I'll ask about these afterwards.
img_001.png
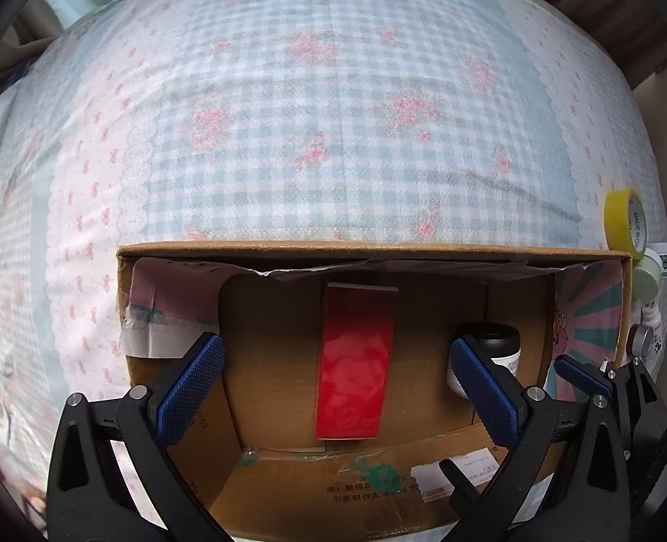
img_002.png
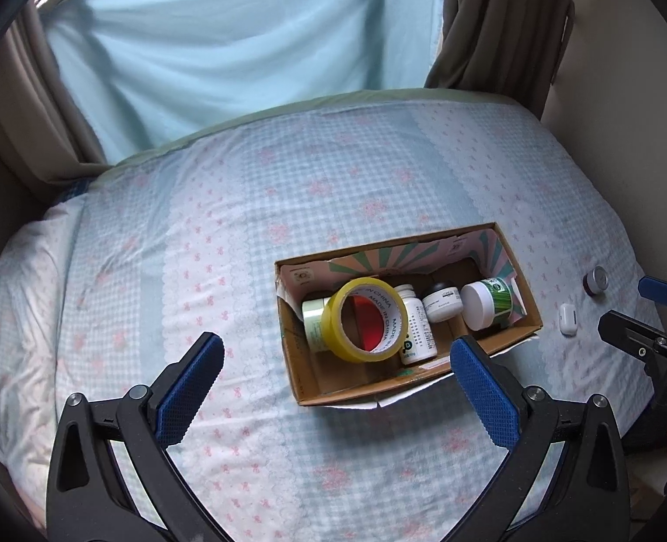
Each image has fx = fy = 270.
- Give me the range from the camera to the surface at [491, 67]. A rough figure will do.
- 0.55 m
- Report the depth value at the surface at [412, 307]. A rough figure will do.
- 0.34 m
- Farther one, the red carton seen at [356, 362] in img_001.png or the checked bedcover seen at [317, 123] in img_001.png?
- the checked bedcover
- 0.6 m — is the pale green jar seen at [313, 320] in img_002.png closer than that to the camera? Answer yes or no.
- yes
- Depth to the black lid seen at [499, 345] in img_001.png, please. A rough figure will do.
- 0.15 m
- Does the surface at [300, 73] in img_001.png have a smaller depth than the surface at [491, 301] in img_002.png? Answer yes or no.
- yes
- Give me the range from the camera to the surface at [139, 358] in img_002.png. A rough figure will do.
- 0.35 m
